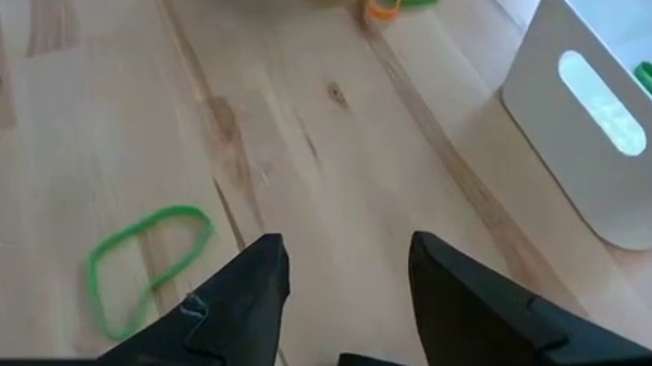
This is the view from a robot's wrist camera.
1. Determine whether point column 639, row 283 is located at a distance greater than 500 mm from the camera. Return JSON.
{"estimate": false}
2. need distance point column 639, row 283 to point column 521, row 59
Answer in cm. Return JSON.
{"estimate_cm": 13.0}
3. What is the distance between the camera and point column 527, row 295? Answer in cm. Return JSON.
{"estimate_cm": 7.8}
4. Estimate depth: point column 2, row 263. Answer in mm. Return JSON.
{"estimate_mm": 219}
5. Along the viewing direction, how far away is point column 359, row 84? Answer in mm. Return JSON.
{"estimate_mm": 291}
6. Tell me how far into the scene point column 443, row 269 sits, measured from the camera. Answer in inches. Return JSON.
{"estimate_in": 3.4}
